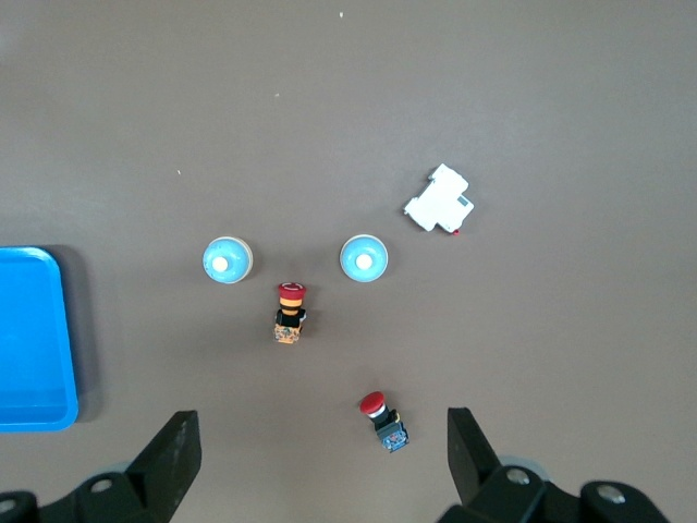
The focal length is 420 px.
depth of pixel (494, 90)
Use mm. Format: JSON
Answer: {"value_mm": 535}
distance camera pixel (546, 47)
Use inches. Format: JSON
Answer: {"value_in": 20.7}
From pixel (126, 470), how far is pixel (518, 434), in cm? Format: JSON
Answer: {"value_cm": 60.3}
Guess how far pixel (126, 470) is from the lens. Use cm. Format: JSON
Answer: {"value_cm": 11.3}
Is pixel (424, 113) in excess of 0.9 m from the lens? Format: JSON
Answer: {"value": false}
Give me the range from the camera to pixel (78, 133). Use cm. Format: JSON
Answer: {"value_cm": 56.2}
